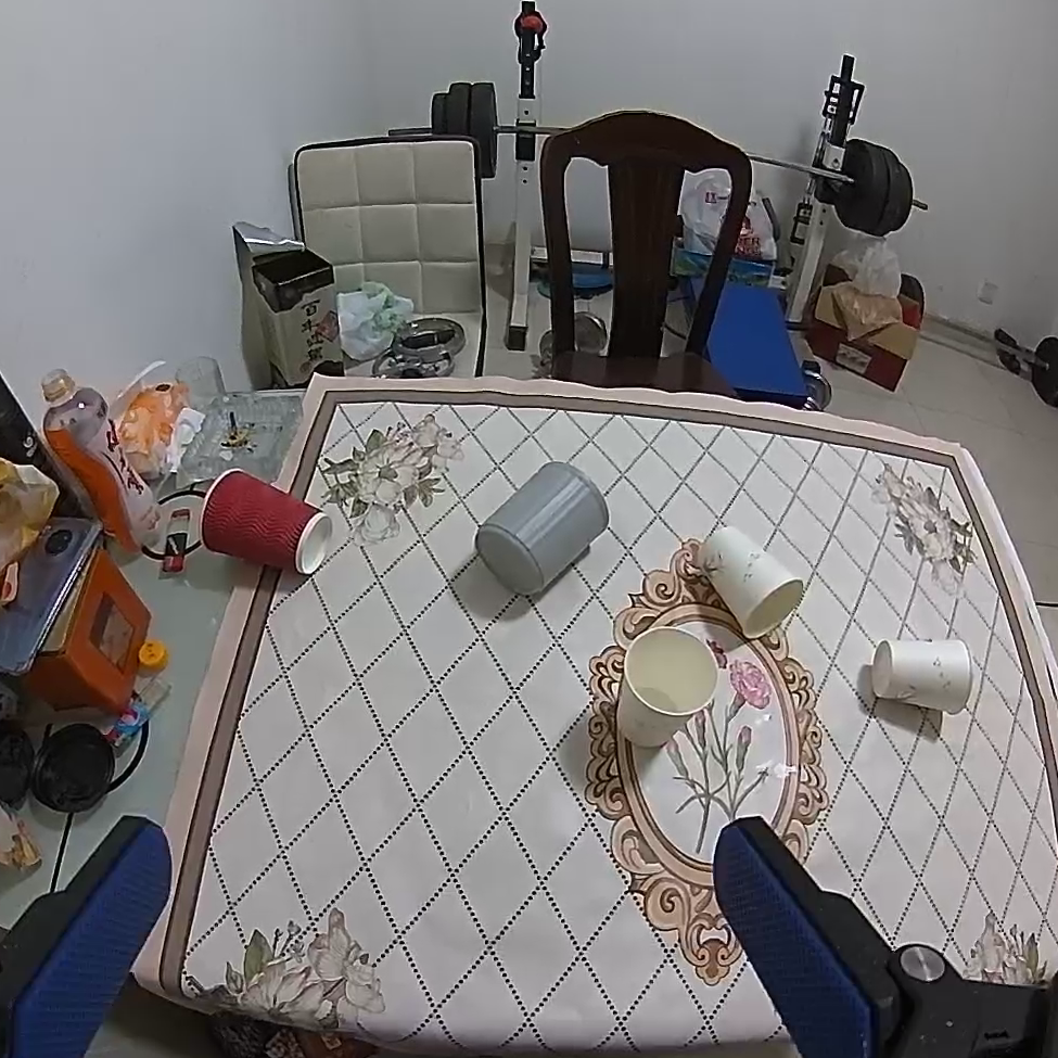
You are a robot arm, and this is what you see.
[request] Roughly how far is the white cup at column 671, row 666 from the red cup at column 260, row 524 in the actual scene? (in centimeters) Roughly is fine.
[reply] ~38 centimeters
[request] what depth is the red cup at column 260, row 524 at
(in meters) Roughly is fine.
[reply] ~0.60 meters
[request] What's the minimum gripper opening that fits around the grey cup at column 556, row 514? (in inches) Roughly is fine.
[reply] ~3 inches
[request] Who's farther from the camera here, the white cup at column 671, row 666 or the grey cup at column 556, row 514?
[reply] The grey cup
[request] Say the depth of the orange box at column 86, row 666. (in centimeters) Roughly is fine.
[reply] ~51 centimeters
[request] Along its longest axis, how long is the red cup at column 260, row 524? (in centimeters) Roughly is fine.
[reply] ~13 centimeters
